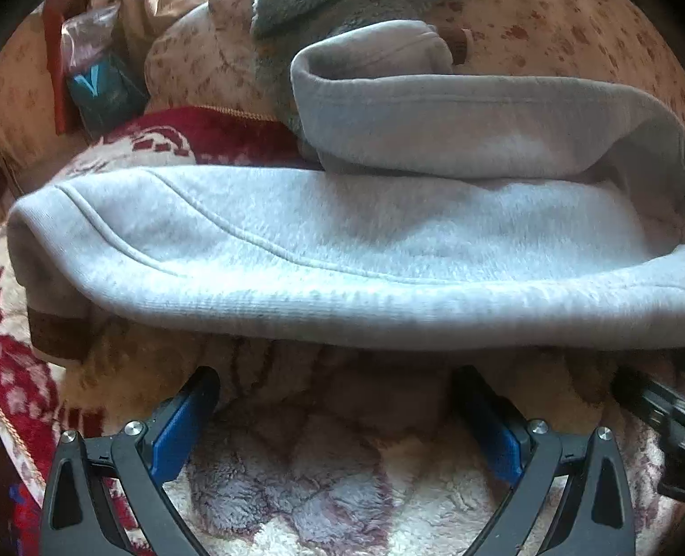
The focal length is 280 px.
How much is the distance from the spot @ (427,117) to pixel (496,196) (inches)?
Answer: Roughly 2.9 inches
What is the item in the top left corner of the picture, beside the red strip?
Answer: It looks like a clear plastic bag or packet with something teal in it.
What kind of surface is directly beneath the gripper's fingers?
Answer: A fuzzy, patterned blanket
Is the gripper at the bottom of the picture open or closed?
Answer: Open
